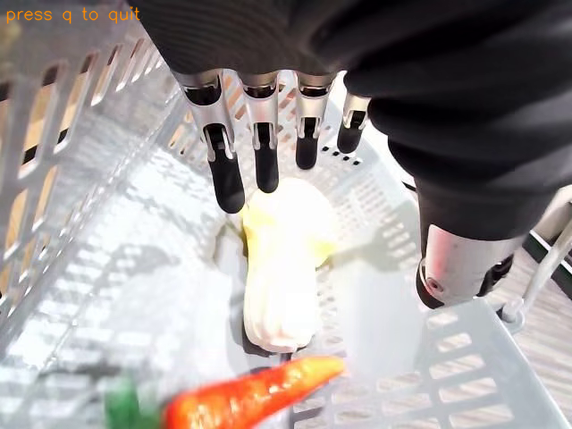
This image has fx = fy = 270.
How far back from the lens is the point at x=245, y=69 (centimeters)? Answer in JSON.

{"estimate_cm": 8}

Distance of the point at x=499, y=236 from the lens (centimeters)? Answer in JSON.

{"estimate_cm": 8}

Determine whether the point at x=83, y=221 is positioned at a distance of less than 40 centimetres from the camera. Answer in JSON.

{"estimate": true}

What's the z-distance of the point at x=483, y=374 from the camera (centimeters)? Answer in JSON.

{"estimate_cm": 16}

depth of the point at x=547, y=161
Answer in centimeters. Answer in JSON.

{"estimate_cm": 6}

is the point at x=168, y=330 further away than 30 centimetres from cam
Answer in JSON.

{"estimate": false}

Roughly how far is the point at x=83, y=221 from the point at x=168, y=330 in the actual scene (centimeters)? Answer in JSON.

{"estimate_cm": 11}

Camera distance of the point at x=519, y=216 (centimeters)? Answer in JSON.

{"estimate_cm": 7}

